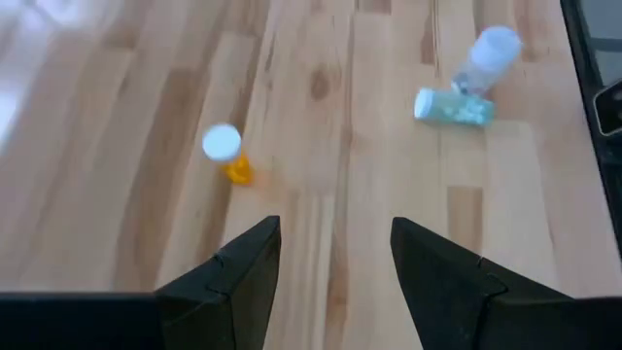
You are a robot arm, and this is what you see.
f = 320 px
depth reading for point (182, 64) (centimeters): 31
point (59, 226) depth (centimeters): 26
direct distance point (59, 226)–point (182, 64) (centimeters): 18
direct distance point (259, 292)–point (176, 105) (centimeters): 27
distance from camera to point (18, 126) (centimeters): 29
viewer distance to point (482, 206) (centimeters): 26
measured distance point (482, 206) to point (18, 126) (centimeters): 42
